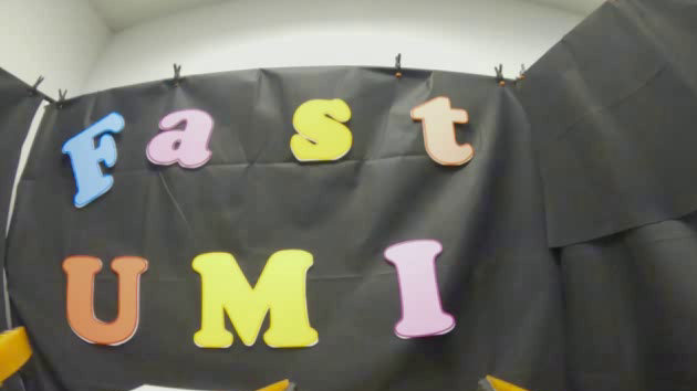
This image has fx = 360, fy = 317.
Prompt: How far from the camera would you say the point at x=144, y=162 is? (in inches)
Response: Around 39.0 inches.

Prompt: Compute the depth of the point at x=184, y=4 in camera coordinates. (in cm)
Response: The depth is 174.8 centimetres.

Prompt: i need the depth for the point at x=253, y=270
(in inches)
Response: It's roughly 36.2 inches from the lens.

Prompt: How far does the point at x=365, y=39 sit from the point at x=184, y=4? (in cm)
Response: That's roughly 131.7 centimetres.

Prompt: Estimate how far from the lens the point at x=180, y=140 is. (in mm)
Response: The camera is 1028 millimetres from the point at x=180, y=140.

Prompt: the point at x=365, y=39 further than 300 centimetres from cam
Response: No.

